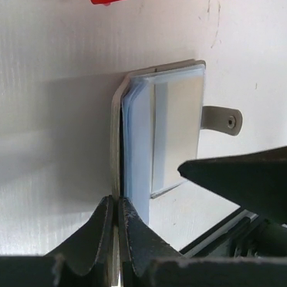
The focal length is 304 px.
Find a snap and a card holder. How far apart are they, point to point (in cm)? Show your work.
Snap: at (221, 119), depth ≈ 24.9 cm
Card holder: at (167, 125), depth ≈ 22.5 cm
Difference across the image ≈ 4.9 cm
Depth difference = 24.9 − 22.5 = 2.4 cm
Straight-line distance = √(difference across the image² + depth difference²) = √(4.9² + 2.4²) = 5.5 cm
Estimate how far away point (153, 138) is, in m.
0.216
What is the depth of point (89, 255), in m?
0.077
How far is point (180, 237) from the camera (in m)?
0.318
